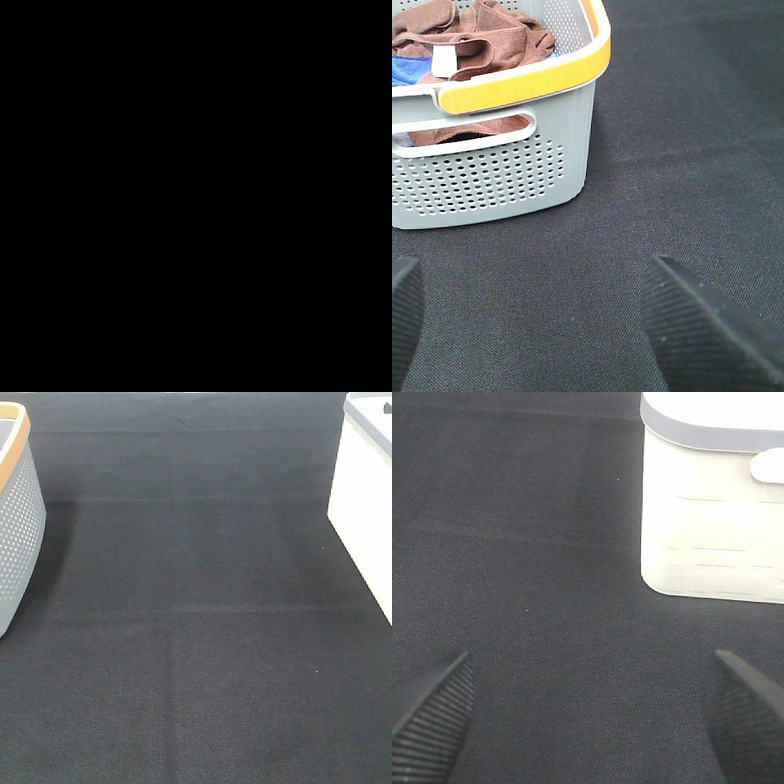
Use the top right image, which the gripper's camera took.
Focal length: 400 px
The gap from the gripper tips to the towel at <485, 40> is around 39.8cm.
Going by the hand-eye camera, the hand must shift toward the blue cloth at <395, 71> up.
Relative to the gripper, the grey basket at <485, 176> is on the left.
